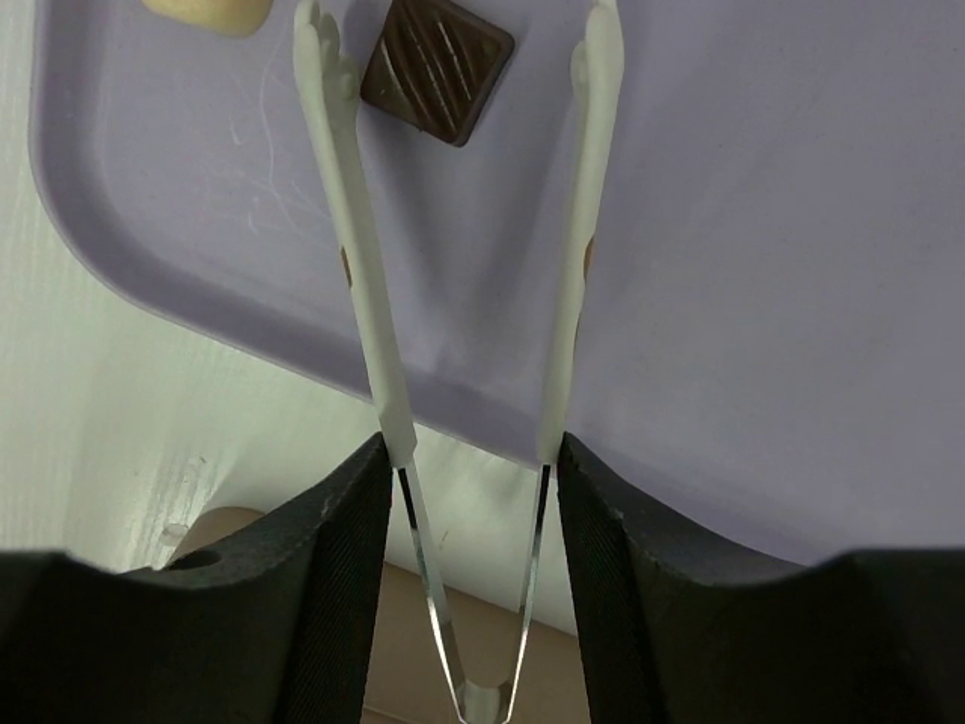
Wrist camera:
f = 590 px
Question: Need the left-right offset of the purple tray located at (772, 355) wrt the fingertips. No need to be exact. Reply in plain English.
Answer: Roughly 8 cm to the right for the purple tray located at (772, 355).

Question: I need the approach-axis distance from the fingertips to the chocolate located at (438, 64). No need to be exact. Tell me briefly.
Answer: Roughly 4 cm.

